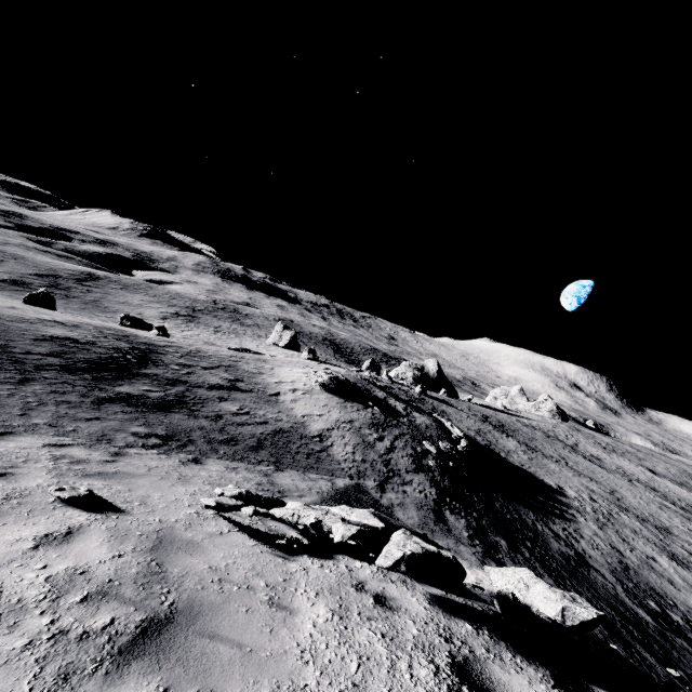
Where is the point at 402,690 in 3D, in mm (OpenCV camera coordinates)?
(534, 3241, 3256)

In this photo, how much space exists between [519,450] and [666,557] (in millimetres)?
15813

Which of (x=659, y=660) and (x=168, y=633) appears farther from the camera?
(x=659, y=660)

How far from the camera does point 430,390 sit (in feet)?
213

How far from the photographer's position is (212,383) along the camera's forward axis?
18516 millimetres

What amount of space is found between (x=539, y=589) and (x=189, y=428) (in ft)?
35.7

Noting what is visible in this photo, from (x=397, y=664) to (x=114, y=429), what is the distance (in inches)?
365

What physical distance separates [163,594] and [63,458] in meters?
4.54

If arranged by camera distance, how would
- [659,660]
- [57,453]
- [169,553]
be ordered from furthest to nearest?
[659,660]
[57,453]
[169,553]

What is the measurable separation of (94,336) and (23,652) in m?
19.1

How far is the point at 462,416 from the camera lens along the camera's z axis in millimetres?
44062

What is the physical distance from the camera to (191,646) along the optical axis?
3.21m

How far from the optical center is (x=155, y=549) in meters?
4.50

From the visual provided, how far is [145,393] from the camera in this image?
13531 mm

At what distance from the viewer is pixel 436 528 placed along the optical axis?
44.7 feet

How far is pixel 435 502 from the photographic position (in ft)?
54.3

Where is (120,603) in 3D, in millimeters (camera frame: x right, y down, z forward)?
(-2216, 2534, 3400)

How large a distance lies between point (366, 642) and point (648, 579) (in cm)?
2407

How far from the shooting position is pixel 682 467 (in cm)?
7812

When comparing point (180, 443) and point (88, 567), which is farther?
point (180, 443)

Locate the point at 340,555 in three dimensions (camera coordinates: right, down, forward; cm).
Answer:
(-10, 356, 589)

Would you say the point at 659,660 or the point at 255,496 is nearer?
the point at 255,496

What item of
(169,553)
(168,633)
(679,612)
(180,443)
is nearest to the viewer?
(168,633)
